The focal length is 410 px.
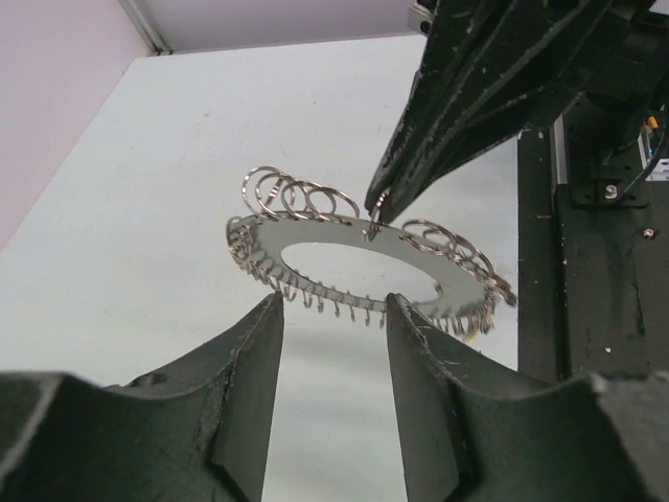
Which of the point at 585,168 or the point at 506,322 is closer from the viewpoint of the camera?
the point at 506,322

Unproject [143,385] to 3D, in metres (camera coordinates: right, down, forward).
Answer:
(-0.034, 0.023, 0.071)

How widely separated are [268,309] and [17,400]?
9.4cm

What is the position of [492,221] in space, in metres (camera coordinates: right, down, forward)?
(0.170, -0.036, 0.448)

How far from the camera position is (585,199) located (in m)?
0.426

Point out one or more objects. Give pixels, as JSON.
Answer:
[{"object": "keyring", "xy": [262, 250]}]

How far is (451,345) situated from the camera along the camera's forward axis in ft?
0.322

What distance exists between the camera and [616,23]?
139 mm

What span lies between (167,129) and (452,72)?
0.630 meters

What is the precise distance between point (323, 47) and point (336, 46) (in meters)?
0.022

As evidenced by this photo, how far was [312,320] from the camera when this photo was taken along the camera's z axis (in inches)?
16.96

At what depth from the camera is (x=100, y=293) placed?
509 mm

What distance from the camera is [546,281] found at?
1.343 ft

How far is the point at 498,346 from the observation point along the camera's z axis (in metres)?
0.379

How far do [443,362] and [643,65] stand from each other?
15.52 inches

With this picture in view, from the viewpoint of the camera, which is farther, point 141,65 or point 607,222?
point 141,65

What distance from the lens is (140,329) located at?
18.46 inches

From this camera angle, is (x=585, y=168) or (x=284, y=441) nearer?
(x=284, y=441)
